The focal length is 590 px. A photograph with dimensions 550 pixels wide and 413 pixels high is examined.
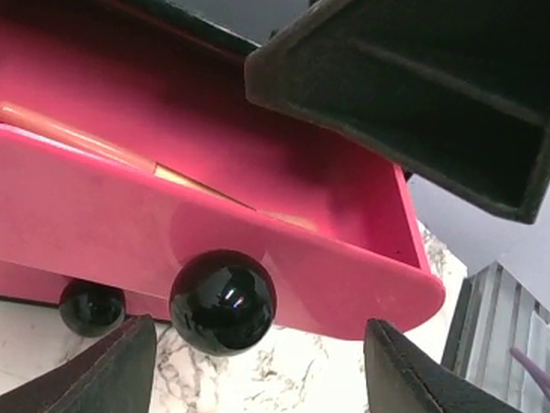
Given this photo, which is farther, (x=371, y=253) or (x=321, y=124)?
(x=371, y=253)

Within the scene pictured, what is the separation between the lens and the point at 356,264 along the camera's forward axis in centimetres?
18.6

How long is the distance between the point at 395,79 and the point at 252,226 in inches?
2.22

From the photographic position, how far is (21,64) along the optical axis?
0.649 feet

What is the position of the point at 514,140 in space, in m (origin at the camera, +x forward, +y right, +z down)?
(0.127, 0.051, -0.014)

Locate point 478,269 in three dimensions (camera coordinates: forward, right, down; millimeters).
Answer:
(621, 217, 67)

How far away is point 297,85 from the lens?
147 mm

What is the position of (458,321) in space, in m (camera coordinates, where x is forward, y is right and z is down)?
(0.530, 0.168, 0.106)

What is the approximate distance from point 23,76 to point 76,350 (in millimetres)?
155

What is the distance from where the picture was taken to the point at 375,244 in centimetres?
24.5

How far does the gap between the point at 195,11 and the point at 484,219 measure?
48.1 cm

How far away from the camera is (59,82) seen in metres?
0.203

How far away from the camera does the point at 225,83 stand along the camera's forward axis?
0.244 m

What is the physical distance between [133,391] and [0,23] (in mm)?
136

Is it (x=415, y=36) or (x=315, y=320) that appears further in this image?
(x=315, y=320)

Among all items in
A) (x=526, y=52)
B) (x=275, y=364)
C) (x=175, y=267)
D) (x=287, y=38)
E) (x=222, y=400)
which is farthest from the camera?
(x=275, y=364)

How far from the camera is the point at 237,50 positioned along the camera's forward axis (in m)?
0.196

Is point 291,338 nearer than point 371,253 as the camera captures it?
No

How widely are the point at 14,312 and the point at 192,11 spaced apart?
18.6 centimetres

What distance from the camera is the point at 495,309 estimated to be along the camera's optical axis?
0.577 metres

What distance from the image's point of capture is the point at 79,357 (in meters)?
0.114

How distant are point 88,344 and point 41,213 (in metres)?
0.172

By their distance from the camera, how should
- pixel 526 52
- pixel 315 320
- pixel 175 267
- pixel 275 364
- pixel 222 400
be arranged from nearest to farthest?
pixel 526 52
pixel 175 267
pixel 315 320
pixel 222 400
pixel 275 364
